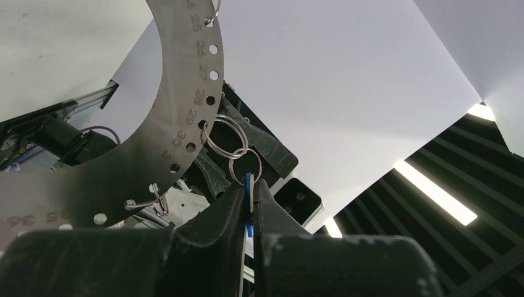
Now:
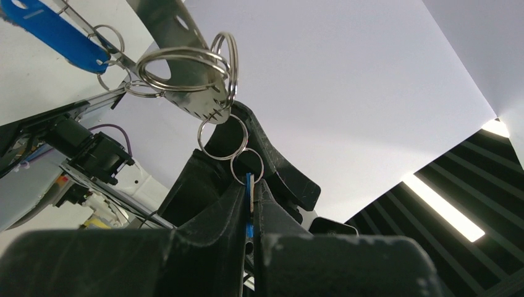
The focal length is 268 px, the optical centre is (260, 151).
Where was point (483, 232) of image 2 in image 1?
[475, 216]
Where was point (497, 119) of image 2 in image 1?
[482, 102]
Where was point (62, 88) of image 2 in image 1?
[47, 88]
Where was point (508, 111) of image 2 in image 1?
[493, 94]
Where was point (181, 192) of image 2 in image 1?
moved
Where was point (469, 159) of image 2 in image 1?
[458, 144]
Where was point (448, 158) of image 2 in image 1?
[438, 143]
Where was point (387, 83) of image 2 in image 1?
[374, 71]
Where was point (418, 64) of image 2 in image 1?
[405, 51]
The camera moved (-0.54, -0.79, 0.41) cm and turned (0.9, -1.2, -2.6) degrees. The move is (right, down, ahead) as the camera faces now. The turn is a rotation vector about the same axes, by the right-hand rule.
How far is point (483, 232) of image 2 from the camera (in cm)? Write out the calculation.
Same point in image 1: (475, 216)
Lens distortion: small
Without the rotation = (475, 216) rotated by (-0.9, 1.2, 2.6) degrees = (482, 232)
Parallax in x = 482 - 483 = -1 px, too small to triangulate
Estimated depth ≈ 177.7 cm
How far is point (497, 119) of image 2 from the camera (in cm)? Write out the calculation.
Same point in image 1: (482, 102)
Lens distortion: small
Without the rotation = (482, 102) rotated by (-0.9, 1.2, 2.6) degrees = (493, 116)
Parallax in x = 493 - 497 = -4 px, too small to triangulate
Estimated depth ≈ 87.7 cm
